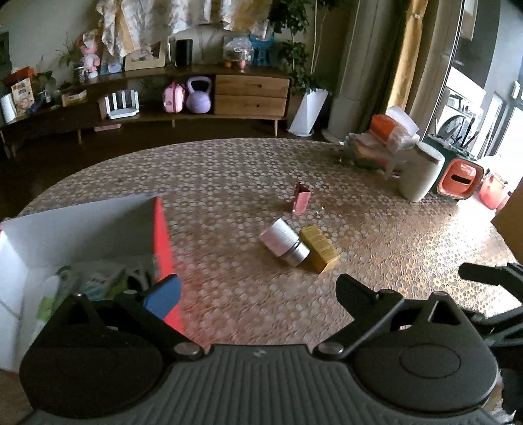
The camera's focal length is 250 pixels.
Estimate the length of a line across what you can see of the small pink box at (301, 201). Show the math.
Physical span ≈ 5.5 cm
Edge pixels: (300, 214), (303, 185)
Span in pixels = √((303 − 300)² + (214 − 185)²) = 29 px
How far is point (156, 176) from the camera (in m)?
0.49
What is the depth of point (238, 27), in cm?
132.6
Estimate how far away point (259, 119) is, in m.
1.90
